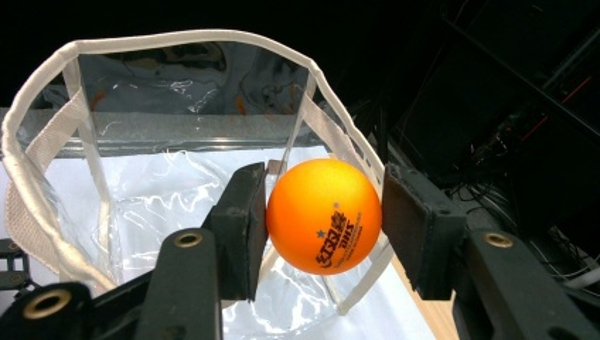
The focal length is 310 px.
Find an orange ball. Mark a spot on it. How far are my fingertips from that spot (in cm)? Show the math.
Where the fingertips would meet: at (323, 187), depth: about 11.2 cm
Orange ball: at (324, 216), depth: about 7.6 cm
Forward = object depth - fingertip depth = 7.6 - 11.2 = -3.6 cm
Right of the fingertips: about -0.3 cm
Down from the fingertips: about 0.5 cm
Distance = sqrt(forward^2 + right^2 + down^2) = sqrt((-3.6)^2 + (-0.3)^2 + 0.5^2) = 3.6 cm
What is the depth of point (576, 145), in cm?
130.6
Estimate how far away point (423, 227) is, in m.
0.07
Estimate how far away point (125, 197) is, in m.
0.38
